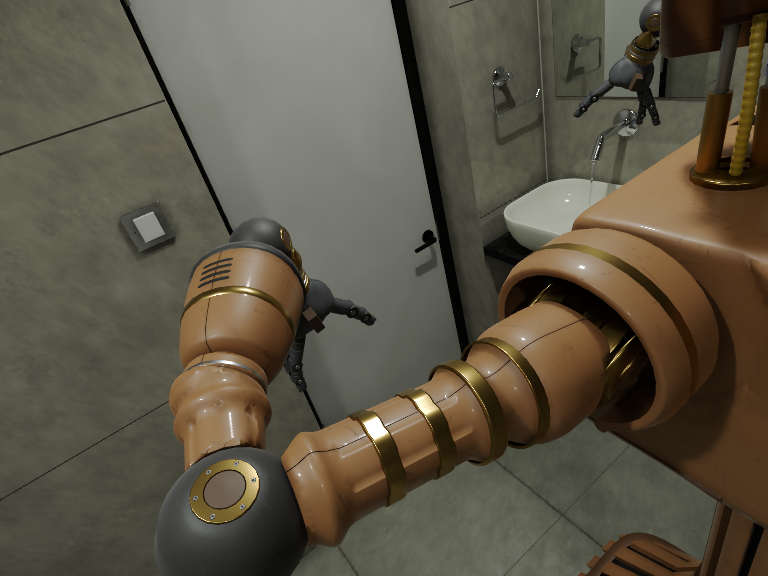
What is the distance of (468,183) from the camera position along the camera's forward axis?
1554mm

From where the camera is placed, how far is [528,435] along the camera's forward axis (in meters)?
0.39

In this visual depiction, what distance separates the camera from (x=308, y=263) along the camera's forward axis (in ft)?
4.90

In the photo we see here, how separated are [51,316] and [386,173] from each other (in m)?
1.02

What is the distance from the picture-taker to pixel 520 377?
37.6cm

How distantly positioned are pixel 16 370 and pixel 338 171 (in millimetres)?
956

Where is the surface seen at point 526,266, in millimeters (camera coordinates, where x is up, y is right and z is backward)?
(22, 143, -461)

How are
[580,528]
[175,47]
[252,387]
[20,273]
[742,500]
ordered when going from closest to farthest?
1. [252,387]
2. [742,500]
3. [20,273]
4. [175,47]
5. [580,528]

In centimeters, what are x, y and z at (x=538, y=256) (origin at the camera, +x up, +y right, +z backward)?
(3.1, 15.3, -45.5)

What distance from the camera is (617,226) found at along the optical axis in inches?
18.70

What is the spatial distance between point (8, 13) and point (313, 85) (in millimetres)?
696

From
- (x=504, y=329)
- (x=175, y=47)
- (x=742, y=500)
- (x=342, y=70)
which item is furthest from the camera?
(x=342, y=70)

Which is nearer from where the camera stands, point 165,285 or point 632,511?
point 165,285

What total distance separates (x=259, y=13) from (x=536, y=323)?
1.15 meters

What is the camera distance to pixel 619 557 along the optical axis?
1.16 m

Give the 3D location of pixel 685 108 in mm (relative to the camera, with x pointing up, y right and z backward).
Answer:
(485, 815, -1246)

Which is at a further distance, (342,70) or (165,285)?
(342,70)

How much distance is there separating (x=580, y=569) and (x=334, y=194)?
4.554ft

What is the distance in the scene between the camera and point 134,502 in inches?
47.64

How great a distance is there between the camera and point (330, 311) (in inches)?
26.14

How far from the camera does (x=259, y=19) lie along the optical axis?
118.0 cm

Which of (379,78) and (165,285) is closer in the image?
(165,285)

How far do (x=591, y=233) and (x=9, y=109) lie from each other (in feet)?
3.24
